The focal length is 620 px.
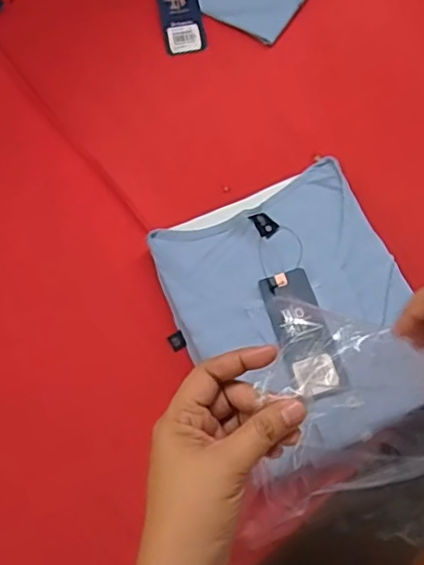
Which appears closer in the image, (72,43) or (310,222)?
(310,222)

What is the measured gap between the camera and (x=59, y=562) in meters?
0.549

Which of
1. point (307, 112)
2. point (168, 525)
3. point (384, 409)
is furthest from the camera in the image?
point (307, 112)

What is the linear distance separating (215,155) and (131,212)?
0.372 feet

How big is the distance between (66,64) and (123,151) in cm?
13.0

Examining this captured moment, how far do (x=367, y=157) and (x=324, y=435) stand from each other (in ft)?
1.063

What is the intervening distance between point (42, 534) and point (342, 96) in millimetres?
541

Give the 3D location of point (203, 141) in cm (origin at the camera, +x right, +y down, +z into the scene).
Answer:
(-0.9, -15.6, 67.6)

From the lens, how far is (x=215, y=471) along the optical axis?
1.233 feet

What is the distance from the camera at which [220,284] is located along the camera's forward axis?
584 mm

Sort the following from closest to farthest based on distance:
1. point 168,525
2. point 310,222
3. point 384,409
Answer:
point 168,525 → point 384,409 → point 310,222

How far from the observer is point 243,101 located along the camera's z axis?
2.261 feet

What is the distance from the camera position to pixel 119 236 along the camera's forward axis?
0.634 meters

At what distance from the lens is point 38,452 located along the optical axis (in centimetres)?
58.5

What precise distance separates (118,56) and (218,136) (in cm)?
15.3

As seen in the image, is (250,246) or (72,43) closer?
(250,246)

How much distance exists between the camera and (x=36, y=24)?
71.2cm

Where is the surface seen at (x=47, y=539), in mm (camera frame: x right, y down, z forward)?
(-143, 224, 556)

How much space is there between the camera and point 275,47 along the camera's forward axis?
2.282 feet

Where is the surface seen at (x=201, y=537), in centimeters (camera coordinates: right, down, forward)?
(-0.5, 14.7, 36.3)

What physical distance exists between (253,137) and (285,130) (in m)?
0.038

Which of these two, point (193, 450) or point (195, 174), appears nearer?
point (193, 450)

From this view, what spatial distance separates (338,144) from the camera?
26.91 inches
